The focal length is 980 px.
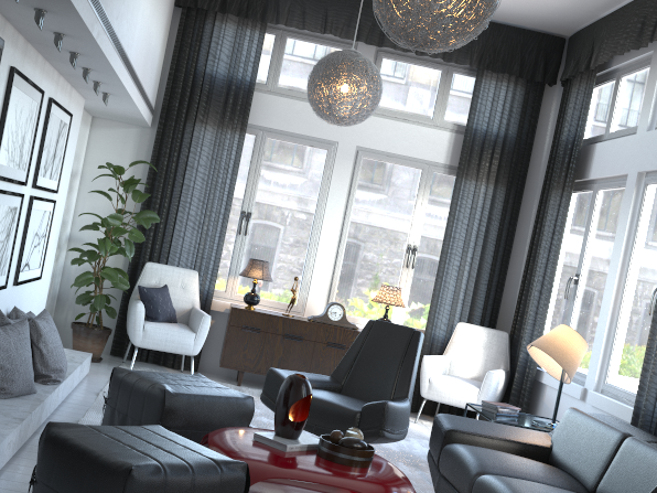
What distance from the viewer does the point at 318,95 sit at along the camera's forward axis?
677 cm

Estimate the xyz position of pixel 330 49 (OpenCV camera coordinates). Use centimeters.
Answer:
(1, -164, 815)

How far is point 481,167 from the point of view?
814cm

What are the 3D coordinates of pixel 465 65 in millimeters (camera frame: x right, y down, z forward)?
(1144, -1510, 8270)

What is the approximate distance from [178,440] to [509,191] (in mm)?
5174

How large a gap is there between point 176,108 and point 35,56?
293 centimetres

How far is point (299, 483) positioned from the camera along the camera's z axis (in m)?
4.69

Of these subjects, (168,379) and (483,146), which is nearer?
(168,379)

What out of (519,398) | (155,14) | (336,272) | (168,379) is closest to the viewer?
(168,379)

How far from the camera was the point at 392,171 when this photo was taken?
8.22m

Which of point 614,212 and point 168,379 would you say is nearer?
point 168,379

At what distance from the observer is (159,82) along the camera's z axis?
790 cm

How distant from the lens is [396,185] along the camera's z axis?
8.23 meters

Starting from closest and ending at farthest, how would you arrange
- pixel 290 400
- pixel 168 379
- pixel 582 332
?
pixel 290 400
pixel 168 379
pixel 582 332

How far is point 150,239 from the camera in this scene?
7.82m

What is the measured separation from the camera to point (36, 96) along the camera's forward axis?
5.06 m

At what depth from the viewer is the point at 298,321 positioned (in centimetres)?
764

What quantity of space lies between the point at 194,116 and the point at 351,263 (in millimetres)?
1772

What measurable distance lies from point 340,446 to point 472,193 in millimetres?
4435

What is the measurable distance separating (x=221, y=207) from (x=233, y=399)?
327 centimetres

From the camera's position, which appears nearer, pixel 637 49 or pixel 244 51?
pixel 637 49

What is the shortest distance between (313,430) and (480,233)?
129 inches

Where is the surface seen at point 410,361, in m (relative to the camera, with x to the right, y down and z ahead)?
(0.49, 0.68, 5.83)
